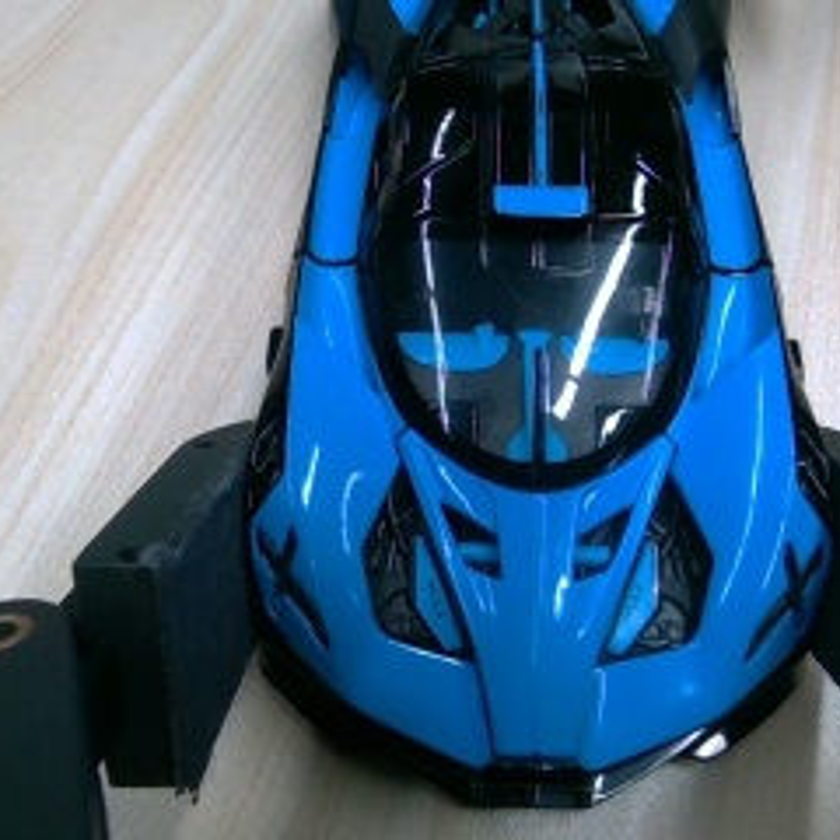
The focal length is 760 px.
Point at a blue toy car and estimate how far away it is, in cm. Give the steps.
Pixel: (540, 544)
Endpoints: (267, 402), (803, 402)
Apparent size = 803 - 267 = 536 px
Actual size ≈ 5.7 cm
Depth = focal length · actual size / apparent size = 760 · 5.7 / 536 = 8.1 cm
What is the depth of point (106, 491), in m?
0.111
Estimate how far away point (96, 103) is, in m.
0.148
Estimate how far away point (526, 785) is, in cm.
7.9
